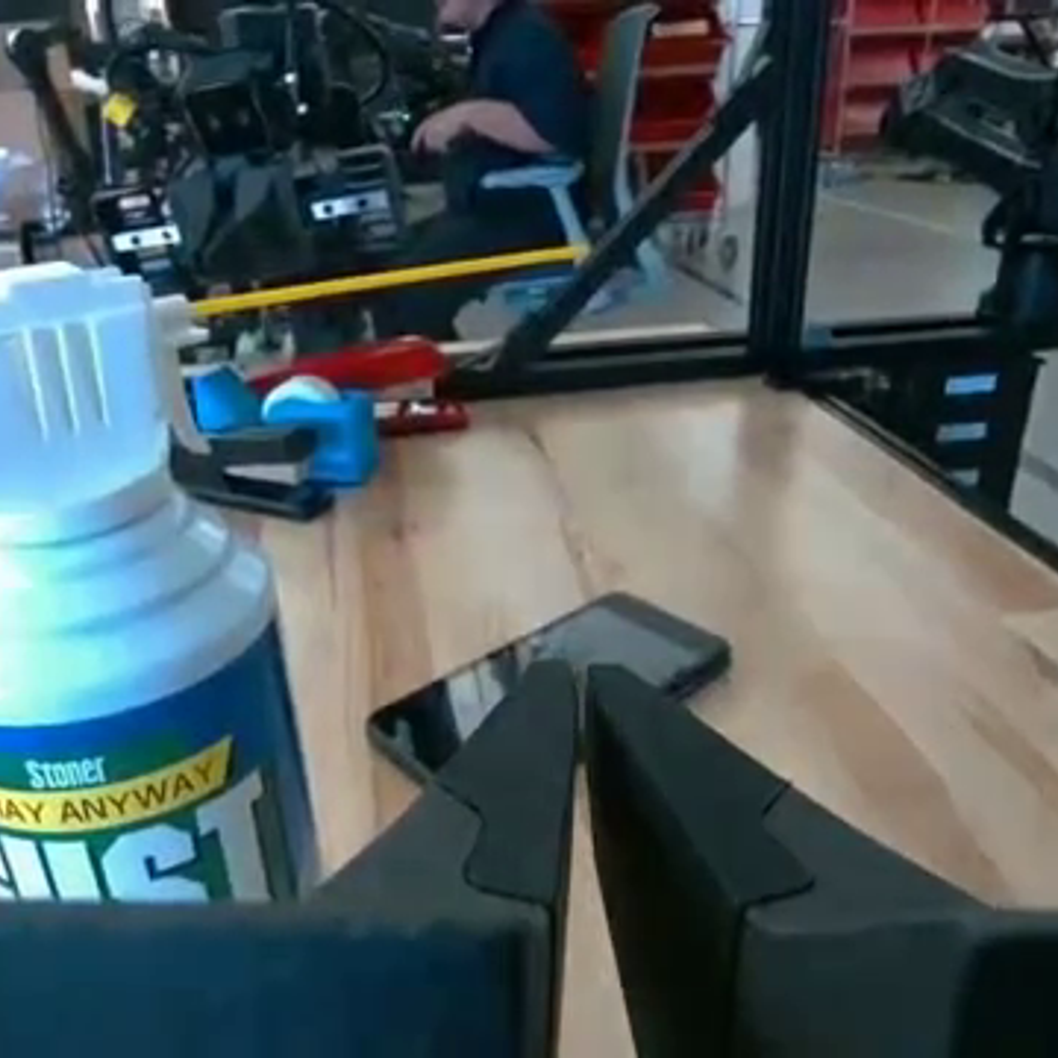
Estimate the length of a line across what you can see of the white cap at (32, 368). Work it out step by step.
Physical size ≈ 3.9 cm
Edge pixels: (17, 267), (55, 511)
Apparent size = √((55 - 17)² + (511 - 267)²) = 247 px
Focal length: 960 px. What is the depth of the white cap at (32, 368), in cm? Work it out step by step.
Distance from the camera = focal length × physical size / apparent size = 960 × 3.9 / 247 = 15.2 cm
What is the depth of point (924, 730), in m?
0.380
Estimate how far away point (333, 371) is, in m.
0.662
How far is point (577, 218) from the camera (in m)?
2.159
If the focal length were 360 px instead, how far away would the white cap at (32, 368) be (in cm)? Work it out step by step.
Distance from the camera = focal length × physical size / apparent size = 360 × 3.9 / 247 = 5.7 cm
